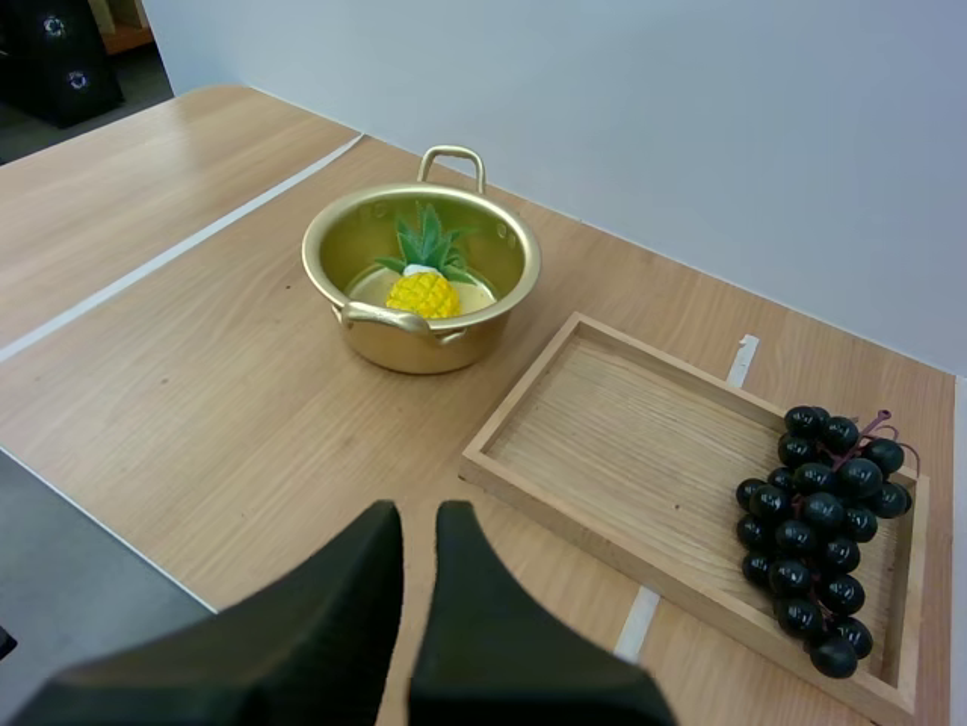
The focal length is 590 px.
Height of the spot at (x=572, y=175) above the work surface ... 4.2 cm
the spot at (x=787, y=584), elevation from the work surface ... 4.0 cm
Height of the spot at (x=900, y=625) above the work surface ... 2.3 cm
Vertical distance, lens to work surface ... 32.5 cm
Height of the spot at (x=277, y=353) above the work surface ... 0.0 cm
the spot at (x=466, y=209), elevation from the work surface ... 6.1 cm
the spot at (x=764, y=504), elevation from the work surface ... 4.3 cm
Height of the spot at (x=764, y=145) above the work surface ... 12.5 cm
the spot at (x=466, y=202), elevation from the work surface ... 6.7 cm
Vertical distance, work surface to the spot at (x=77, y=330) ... 0.0 cm
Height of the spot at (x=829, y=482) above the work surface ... 5.7 cm
